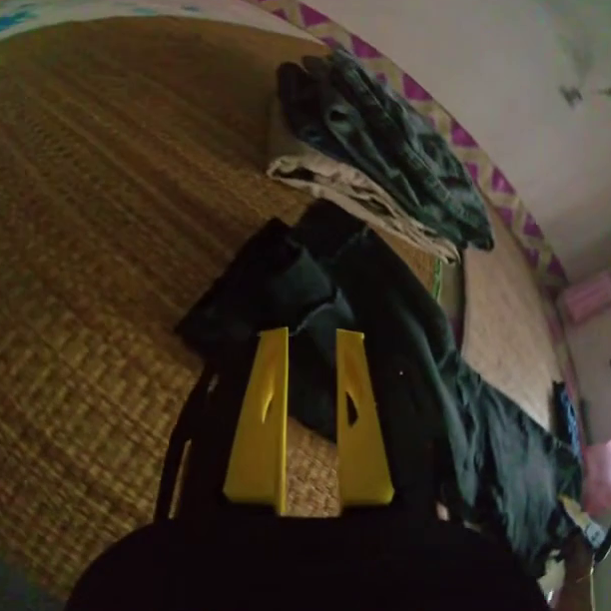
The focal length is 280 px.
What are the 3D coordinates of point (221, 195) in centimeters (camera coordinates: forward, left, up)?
(29.4, 9.3, 12.3)

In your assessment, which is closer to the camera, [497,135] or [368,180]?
[368,180]

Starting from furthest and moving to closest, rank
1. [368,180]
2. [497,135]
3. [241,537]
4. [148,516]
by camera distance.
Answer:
1. [497,135]
2. [368,180]
3. [148,516]
4. [241,537]

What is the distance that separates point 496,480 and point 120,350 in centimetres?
52.3

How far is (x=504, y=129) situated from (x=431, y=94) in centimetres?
50.5

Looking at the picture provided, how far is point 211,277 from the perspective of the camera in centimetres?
24.3

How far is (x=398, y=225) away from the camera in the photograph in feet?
1.450

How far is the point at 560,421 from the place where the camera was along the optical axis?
66.0cm

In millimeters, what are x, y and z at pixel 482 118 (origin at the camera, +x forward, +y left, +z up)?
(1327, -1074, 1194)

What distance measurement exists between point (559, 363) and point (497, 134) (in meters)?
1.414

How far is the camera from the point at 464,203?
420 mm

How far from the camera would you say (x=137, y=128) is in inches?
10.86

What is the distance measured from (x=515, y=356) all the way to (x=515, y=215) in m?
1.569

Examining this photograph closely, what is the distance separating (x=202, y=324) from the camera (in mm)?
206

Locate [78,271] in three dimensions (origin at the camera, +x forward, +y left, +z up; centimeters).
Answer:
(18.2, 18.1, 3.1)

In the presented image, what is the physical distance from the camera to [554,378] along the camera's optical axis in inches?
32.54

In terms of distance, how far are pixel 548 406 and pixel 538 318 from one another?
53.1 cm

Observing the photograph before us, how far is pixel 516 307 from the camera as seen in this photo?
2.683 feet

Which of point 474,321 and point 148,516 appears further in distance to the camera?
point 474,321

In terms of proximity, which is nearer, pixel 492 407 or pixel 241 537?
pixel 241 537

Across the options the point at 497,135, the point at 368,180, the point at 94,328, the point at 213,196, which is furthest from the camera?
the point at 497,135

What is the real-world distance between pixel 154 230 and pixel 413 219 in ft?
1.283

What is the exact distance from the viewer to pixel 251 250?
0.874 feet
